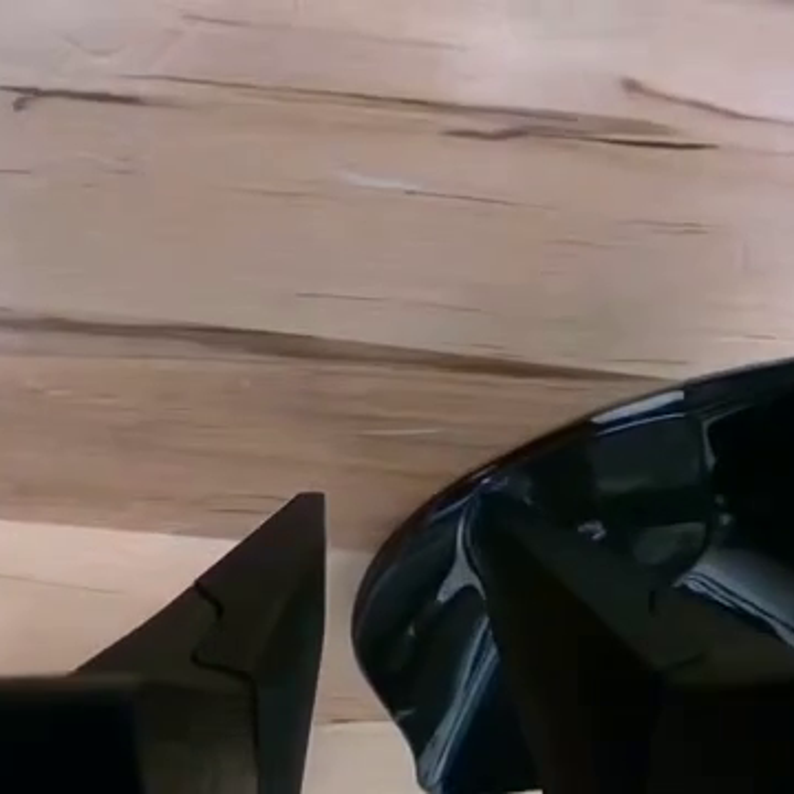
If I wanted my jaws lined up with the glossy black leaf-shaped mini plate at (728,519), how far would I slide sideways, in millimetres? 58 millimetres to the right.
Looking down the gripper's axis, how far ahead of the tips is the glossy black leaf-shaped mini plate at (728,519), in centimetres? About 1.6 centimetres.
